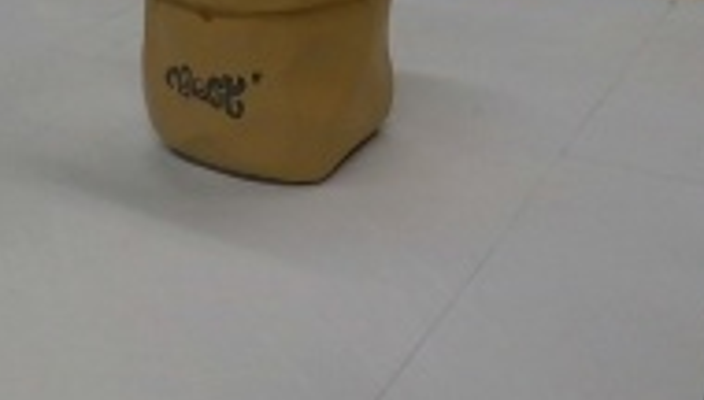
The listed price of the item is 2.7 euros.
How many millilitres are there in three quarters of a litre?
There are 750 millilitres in three quarters of a litre.
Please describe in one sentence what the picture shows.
The picture shows the lower part of a tan, bag-shaped object with a curly dark marking, standing on a pale surface with thin lines across it.
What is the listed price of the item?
The listed price of the item is 2.7 euros.
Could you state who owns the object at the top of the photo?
The photo does not show who owns it, so I cannot tell.
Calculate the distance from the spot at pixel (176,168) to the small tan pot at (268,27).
68 millimetres
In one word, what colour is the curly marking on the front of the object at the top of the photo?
Black
